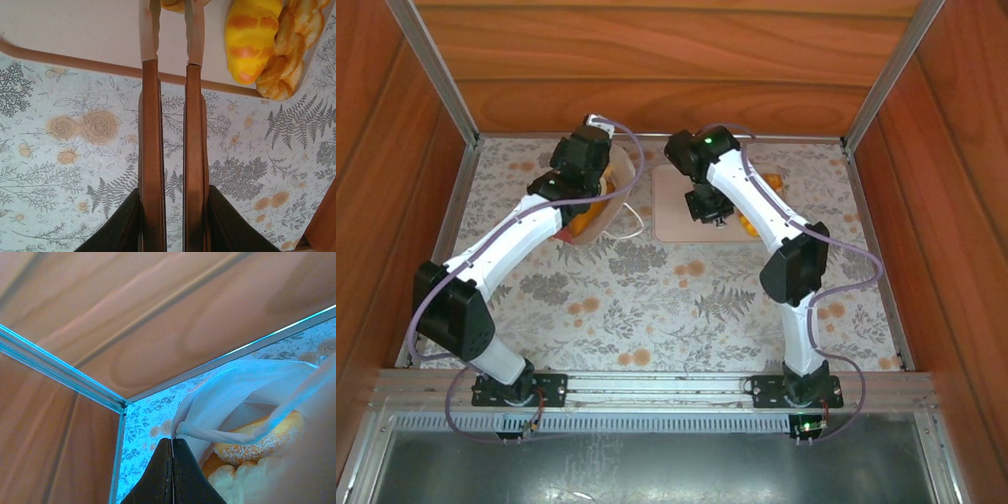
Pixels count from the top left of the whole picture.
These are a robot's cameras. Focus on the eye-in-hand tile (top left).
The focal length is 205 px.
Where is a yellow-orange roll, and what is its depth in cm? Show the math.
Pixel: (252, 36)
Opposite edges: (224, 35), (273, 44)
Size in the image = sqrt((273 - 224)^2 + (44 - 35)^2) = 50 px
True size: about 5.5 cm
Depth = focal length * true size / size in the image = 205 * 5.5 / 50 = 22.6 cm
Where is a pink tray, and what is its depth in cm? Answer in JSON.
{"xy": [78, 31], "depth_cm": 20.5}
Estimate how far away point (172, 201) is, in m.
0.33
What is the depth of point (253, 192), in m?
0.37
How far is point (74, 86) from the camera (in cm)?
22.5
